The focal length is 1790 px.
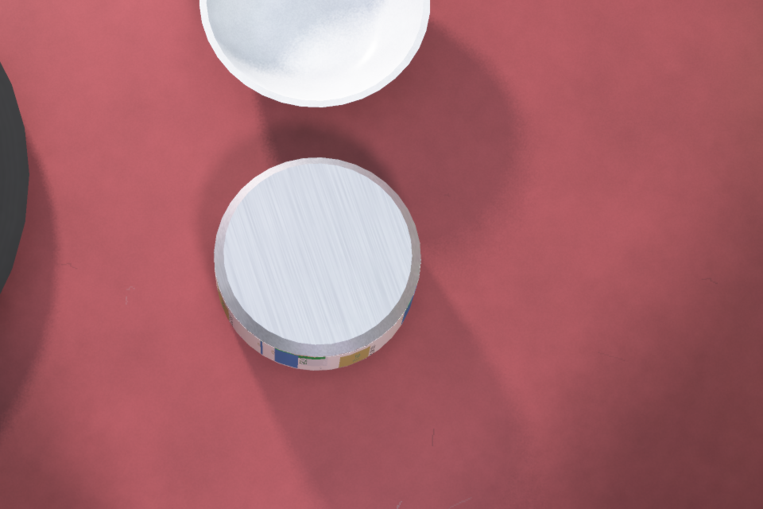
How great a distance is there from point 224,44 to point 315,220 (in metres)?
0.092

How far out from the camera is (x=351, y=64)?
787mm

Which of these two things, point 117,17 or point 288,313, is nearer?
point 288,313

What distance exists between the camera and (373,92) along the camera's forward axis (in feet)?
2.484

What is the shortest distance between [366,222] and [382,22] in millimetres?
105

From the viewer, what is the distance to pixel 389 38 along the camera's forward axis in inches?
30.91

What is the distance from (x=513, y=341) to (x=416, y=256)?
6.1 cm

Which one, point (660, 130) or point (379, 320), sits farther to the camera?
point (660, 130)

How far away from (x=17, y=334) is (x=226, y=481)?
0.108 metres

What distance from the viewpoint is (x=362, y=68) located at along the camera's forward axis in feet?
2.571

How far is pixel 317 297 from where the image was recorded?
2.381ft

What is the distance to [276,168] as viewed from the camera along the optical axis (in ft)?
2.436

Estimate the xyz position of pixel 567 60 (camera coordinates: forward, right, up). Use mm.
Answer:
(799, 83, 87)

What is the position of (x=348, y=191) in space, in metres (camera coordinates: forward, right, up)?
(0.739, -0.014, 0.026)

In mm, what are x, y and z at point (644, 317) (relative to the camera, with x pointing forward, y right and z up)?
(768, 113, -27)

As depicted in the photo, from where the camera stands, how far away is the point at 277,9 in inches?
31.21

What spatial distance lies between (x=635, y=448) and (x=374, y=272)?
13.4 centimetres

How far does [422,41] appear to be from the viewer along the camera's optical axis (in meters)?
0.797

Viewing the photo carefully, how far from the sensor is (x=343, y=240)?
0.733m

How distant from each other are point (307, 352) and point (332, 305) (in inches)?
0.86
